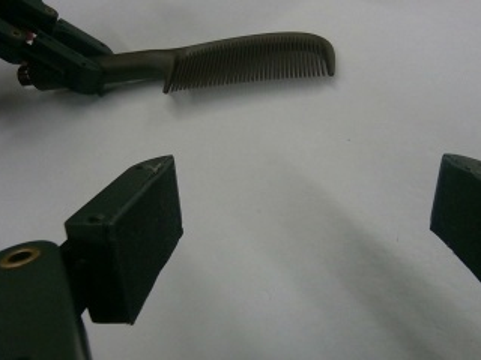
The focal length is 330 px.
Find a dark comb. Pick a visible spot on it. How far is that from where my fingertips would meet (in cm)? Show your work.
Where the fingertips would meet: at (309, 198), depth ~ 11.2 cm
Dark comb: at (278, 56), depth ~ 21.4 cm
Ahead = object depth - fingertip depth = 21.4 - 11.2 = 10.2 cm
Right of the fingertips ~ -1.2 cm
Down from the fingertips ~ -8.8 cm
Total distance = sqrt(ahead**2 + right**2 + down**2) = sqrt(10.2**2 + (-1.2)**2 + (-8.8)**2) = 13.5 cm
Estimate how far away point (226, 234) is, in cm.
16.0
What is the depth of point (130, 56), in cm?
22.3
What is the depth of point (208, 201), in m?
0.173
